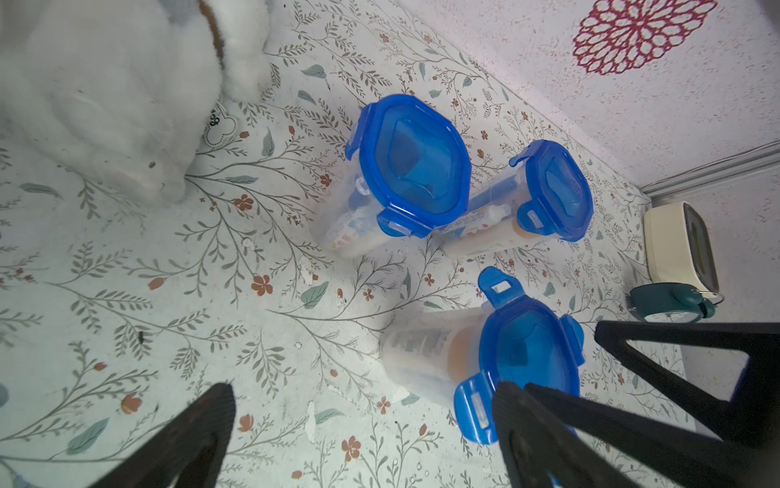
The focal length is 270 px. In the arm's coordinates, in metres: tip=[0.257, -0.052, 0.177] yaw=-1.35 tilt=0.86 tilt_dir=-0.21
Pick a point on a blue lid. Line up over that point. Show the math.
Blue lid: at (529, 343)
Going straight down, the gripper lands at: (287, 355)
Gap right in the image ≈ 0.119 m
Gap up in the image ≈ 0.012 m
Image right, in the arm's axes = (cos(yaw), sin(yaw)) = (cos(-1.35), sin(-1.35)) = (0.219, -0.976)
Image up, in the arm's axes = (-sin(yaw), cos(yaw)) = (0.976, 0.219)
Move = gap right × image right + gap up × image up = 0.119 × (0.219, -0.976) + 0.012 × (0.976, 0.219) = (0.038, -0.114) m
New position = tip + move = (0.257, -0.052) + (0.038, -0.114) = (0.295, -0.166) m
Length of the move = √(0.038² + (-0.114)²) = 0.120 m
Lined up to begin with (within 0.02 m)? 0.120 ≥ 0.02, so no
